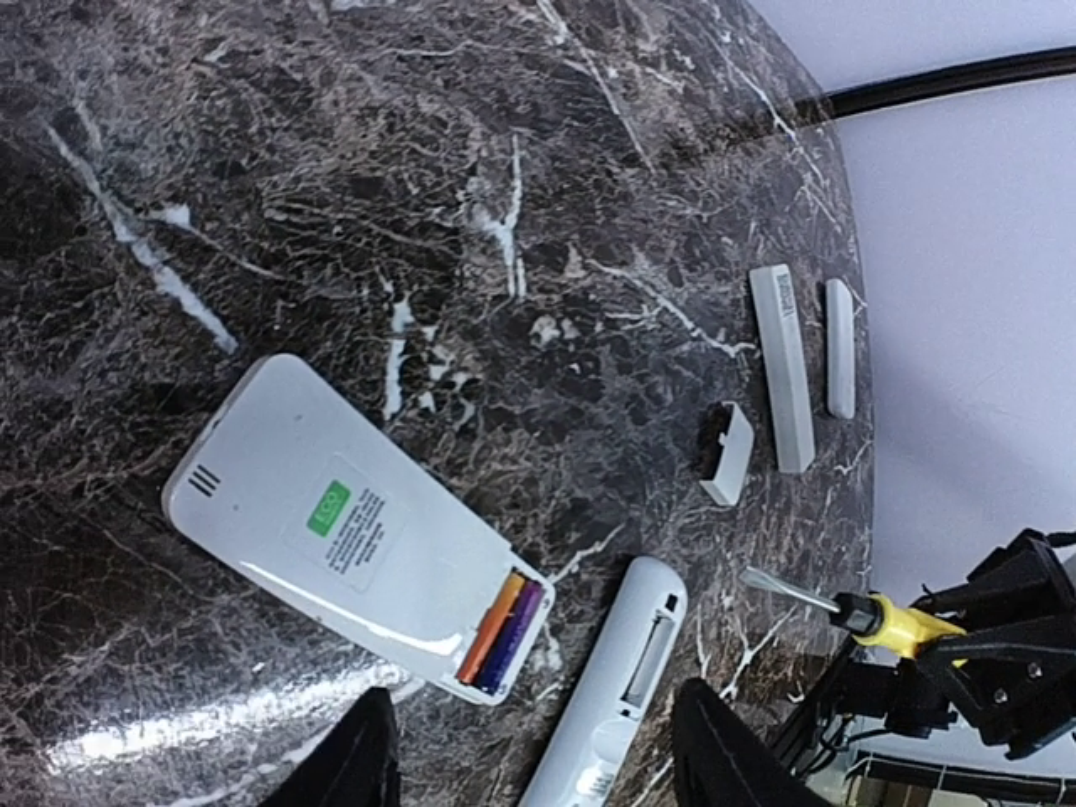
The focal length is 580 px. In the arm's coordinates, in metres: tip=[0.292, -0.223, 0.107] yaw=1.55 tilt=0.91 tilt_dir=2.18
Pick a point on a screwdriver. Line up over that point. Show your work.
Screwdriver: pixel (876, 622)
Spot straight below the gripper: (338, 618)
Offset right in the picture ≈ 0.142 m
Offset up in the picture ≈ -0.020 m
Picture right, in the arm's axes = (cos(yaw), sin(yaw)) = (cos(1.55), sin(1.55)) = (0.021, 1.000)
Picture up, in the arm's axes = (-sin(yaw), cos(yaw)) = (-1.000, 0.021)
Move = offset right × picture right + offset up × picture up = 0.142 × (0.021, 1.000) + (-0.020) × (-1.000, 0.021) = (0.023, 0.142) m
New position = tip + move = (0.292, -0.223) + (0.023, 0.142) = (0.315, -0.081) m
Length of the move = √(0.023² + 0.142²) = 0.144 m
Lined up before the move (within 0.02 m)? 0.144 ≥ 0.02, so no
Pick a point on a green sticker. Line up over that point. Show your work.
Green sticker: pixel (333, 496)
Spot straight below the gripper: (338, 618)
Offset right in the picture ≈ 0.000 m
Offset up in the picture ≈ 0.034 m
Picture right, in the arm's axes = (cos(yaw), sin(yaw)) = (cos(1.55), sin(1.55)) = (0.021, 1.000)
Picture up, in the arm's axes = (-sin(yaw), cos(yaw)) = (-1.000, 0.021)
Move = offset right × picture right + offset up × picture up = 0.000 × (0.021, 1.000) + 0.034 × (-1.000, 0.021) = (-0.034, 0.001) m
New position = tip + move = (0.292, -0.223) + (-0.034, 0.001) = (0.258, -0.222) m
Length of the move = √((-0.034)² + 0.001²) = 0.034 m
Lined up before the move (within 0.02 m)? 0.034 ≥ 0.02, so no
